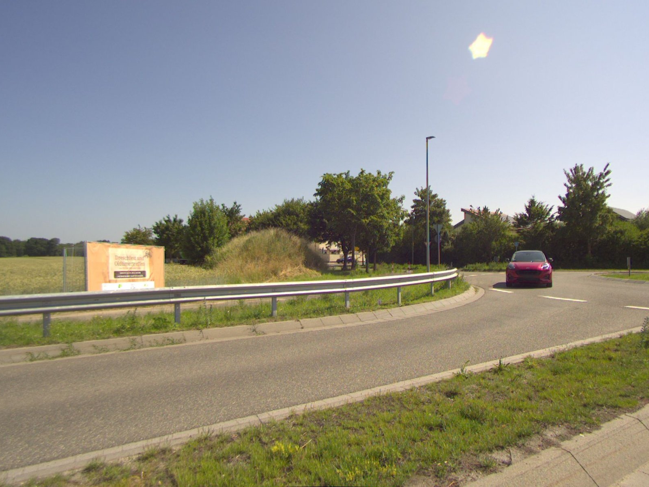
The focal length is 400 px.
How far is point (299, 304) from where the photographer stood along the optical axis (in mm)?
11219

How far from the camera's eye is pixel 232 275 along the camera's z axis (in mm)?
19451

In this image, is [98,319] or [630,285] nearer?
[98,319]

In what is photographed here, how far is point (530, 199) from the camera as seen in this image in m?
46.0

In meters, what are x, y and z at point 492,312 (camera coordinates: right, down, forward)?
(3.97, 1.57, 9.35)

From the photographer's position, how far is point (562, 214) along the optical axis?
42.2 m

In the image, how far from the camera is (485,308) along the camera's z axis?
10089 mm

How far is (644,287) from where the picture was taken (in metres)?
13.7

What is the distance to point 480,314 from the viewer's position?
9229 millimetres

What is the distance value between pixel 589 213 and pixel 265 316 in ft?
147

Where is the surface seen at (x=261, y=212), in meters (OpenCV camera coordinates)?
(-8.26, -3.91, 52.48)

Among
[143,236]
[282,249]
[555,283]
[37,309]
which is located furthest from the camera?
[143,236]

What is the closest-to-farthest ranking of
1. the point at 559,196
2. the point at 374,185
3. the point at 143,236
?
the point at 374,185 → the point at 559,196 → the point at 143,236

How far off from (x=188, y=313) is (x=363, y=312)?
4207 millimetres

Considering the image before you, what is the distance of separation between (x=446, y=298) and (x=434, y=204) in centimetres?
4504

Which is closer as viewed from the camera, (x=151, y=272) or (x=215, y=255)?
(x=151, y=272)

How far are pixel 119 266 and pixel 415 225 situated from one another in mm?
52303

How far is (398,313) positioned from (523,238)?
43.3 m

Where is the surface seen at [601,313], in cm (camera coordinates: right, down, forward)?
(637, 154, 905)

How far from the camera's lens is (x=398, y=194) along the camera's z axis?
35.0m

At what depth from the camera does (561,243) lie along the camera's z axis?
4509 centimetres

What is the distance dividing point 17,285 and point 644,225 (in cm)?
5382

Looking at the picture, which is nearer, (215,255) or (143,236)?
(215,255)
